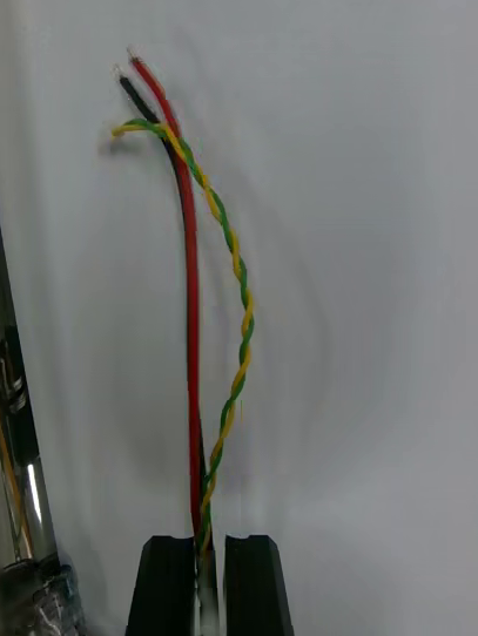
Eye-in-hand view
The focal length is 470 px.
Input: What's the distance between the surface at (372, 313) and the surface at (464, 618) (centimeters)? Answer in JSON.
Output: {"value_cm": 8.7}
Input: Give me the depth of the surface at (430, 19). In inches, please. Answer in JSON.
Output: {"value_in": 3.4}
